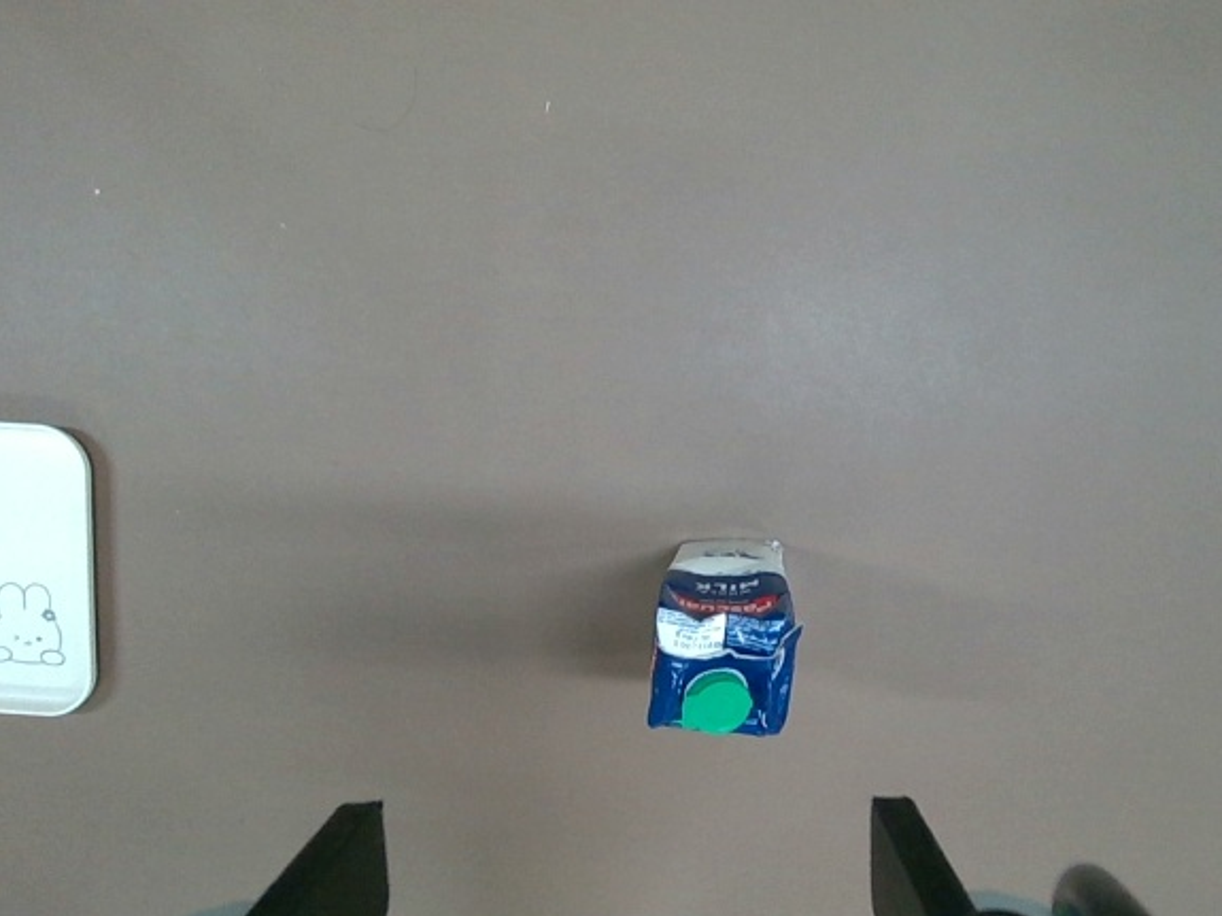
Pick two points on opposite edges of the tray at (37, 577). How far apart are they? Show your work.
Real size ≈ 22.2 cm
Opposite edges: (48, 426), (48, 715)
Apparent size = 715 - 426 = 289 px
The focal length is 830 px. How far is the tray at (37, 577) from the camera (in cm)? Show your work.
Distance = focal length * real size / apparent size = 830 * 22.2 / 289 = 63.8 cm
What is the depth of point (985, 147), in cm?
55.4
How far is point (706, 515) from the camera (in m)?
0.594
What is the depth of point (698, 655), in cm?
39.9
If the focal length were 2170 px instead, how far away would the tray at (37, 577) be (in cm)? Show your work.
Distance = focal length * real size / apparent size = 2170 * 22.2 / 289 = 166.7 cm
